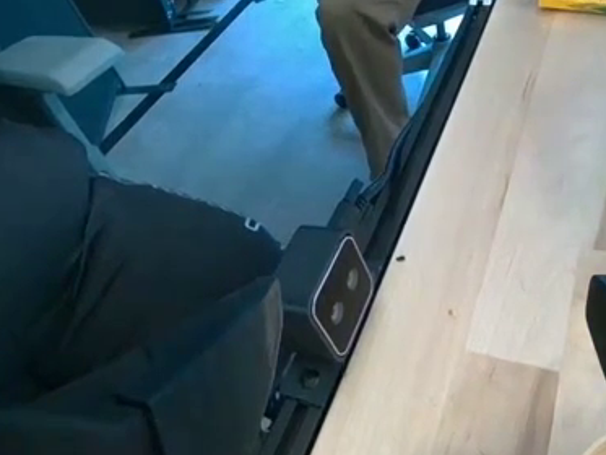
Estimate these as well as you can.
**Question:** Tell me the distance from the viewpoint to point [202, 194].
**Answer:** 171.0 centimetres.

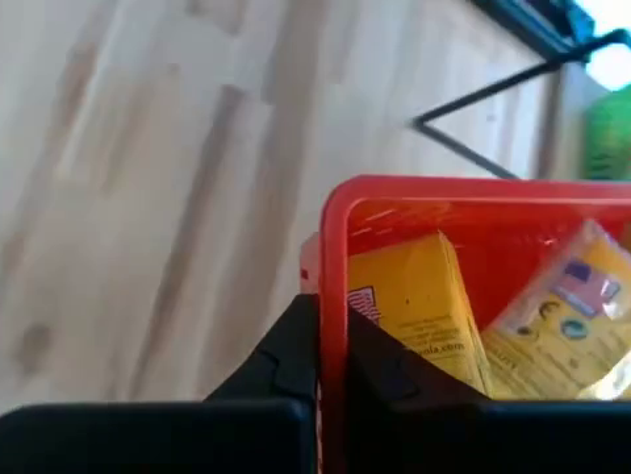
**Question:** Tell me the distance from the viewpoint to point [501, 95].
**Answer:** 50.3 centimetres.

